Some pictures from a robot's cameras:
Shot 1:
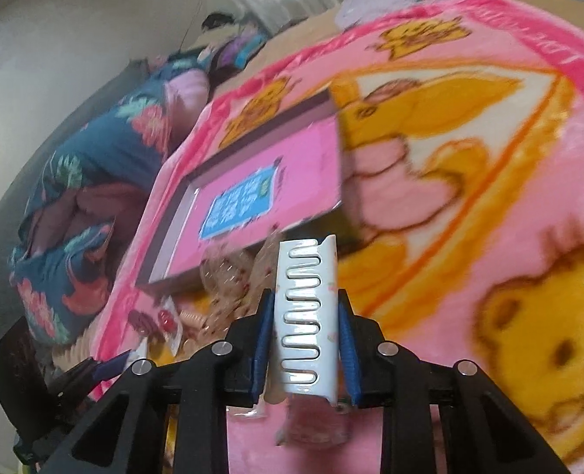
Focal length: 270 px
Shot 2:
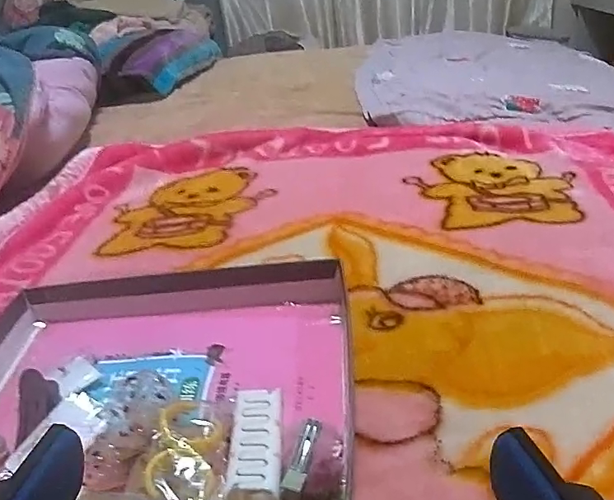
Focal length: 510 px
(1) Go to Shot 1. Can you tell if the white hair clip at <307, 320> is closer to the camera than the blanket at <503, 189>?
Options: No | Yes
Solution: Yes
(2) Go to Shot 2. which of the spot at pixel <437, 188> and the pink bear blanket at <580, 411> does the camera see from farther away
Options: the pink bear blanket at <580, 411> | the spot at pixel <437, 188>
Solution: the spot at pixel <437, 188>
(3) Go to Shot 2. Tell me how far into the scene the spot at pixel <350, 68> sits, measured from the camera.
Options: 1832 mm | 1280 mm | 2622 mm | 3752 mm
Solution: 1280 mm
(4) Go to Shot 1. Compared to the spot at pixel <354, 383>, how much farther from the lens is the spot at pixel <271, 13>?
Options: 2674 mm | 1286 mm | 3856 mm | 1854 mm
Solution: 1854 mm
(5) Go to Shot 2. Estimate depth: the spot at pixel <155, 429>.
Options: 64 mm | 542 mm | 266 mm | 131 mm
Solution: 266 mm
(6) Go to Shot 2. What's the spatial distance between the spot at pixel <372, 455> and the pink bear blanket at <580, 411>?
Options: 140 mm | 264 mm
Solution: 140 mm
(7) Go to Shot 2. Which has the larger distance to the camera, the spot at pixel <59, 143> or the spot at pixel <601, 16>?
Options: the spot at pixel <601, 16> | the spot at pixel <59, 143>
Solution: the spot at pixel <601, 16>
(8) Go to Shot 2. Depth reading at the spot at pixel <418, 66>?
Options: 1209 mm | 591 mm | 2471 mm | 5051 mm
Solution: 1209 mm
